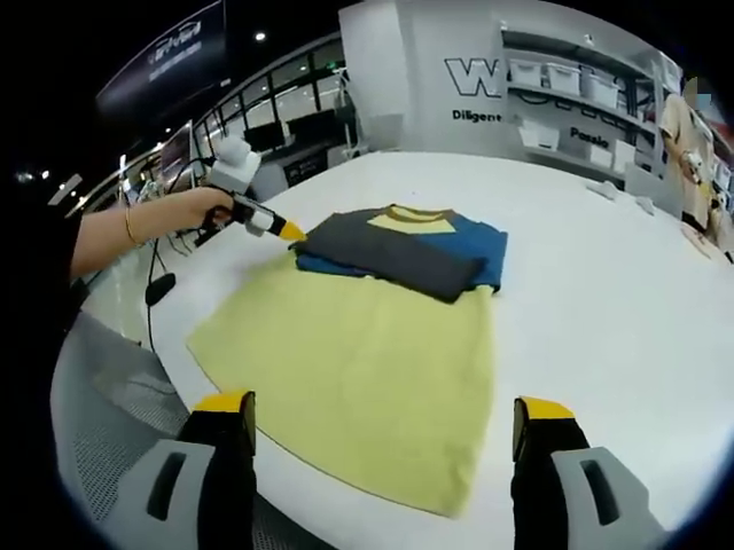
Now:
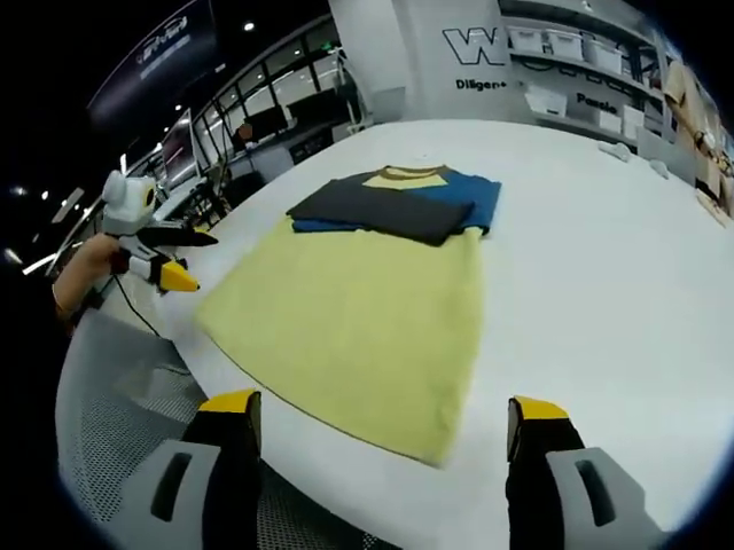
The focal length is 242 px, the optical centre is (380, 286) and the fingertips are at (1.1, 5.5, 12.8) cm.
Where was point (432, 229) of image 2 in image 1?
[445, 285]
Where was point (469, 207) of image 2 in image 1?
[480, 263]
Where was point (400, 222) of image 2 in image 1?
[412, 274]
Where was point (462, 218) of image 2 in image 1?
[474, 274]
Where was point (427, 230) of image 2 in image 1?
[440, 286]
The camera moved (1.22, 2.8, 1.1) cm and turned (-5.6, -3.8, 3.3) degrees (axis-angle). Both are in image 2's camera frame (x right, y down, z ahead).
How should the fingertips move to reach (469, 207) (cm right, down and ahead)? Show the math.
In image 1: (480, 263)
Lens distortion: too large to triangulate
Estimated depth ≈ 28.5 cm
Right of the camera ≈ 11.5 cm
Down from the camera ≈ -10.1 cm
Offset = (right, down, depth) − fingertips = (11.5, -10.1, 28.5) − (1.1, 5.5, 12.8) = (10.4, -15.6, 15.7) cm
Is that point where the fingertips would close? no
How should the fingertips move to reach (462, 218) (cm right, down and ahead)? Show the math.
In image 1: (474, 274)
Lens distortion: too large to triangulate
Estimated depth ≈ 27.5 cm
Right of the camera ≈ 10.0 cm
Down from the camera ≈ -8.3 cm
Offset = (right, down, depth) − fingertips = (10.0, -8.3, 27.5) − (1.1, 5.5, 12.8) = (8.9, -13.8, 14.7) cm
Is that point where the fingertips would close? no
